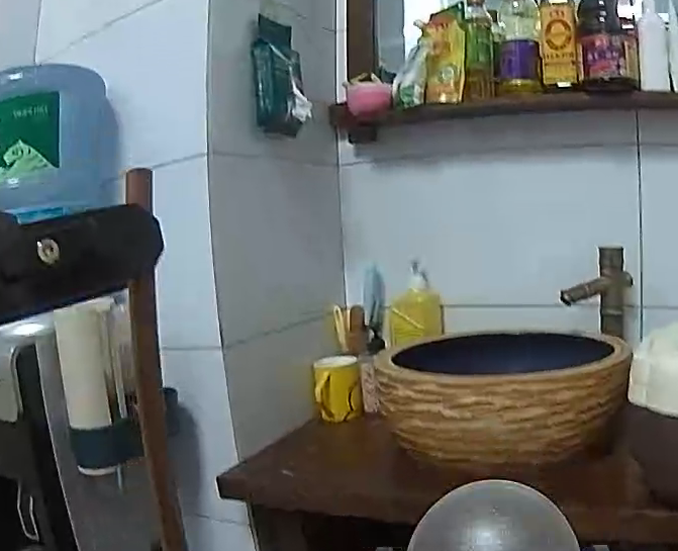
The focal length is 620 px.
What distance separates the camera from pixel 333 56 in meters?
1.26

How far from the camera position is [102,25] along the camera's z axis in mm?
1048

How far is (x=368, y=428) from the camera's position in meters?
1.05

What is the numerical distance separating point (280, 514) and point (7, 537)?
1.742 feet

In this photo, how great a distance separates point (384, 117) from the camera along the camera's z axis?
1.14 metres

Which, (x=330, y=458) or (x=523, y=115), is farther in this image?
(x=523, y=115)

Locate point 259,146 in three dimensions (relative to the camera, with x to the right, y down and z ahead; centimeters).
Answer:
(-14.1, -22.2, 104.8)

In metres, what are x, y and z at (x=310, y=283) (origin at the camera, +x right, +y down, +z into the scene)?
(-0.053, 0.014, 1.179)

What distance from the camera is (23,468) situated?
81.8 centimetres

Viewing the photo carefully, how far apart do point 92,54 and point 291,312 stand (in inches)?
24.93

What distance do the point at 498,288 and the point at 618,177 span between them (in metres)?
0.31

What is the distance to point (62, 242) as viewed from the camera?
12.6 cm

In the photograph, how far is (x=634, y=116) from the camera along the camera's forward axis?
3.277 feet

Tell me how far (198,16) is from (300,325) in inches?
22.65

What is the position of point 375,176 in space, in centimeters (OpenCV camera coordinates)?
(6.7, -19.9, 124.6)

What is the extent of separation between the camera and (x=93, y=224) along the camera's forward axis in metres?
0.14

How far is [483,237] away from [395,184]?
20.8cm

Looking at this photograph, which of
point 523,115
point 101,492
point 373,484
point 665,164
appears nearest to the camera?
point 373,484

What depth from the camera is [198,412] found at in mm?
989

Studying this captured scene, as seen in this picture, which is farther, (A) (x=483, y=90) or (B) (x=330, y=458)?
(A) (x=483, y=90)

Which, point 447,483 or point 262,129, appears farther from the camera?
point 262,129

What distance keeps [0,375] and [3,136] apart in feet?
1.14

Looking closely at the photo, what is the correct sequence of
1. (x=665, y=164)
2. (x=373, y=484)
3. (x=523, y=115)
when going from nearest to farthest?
(x=373, y=484) < (x=665, y=164) < (x=523, y=115)
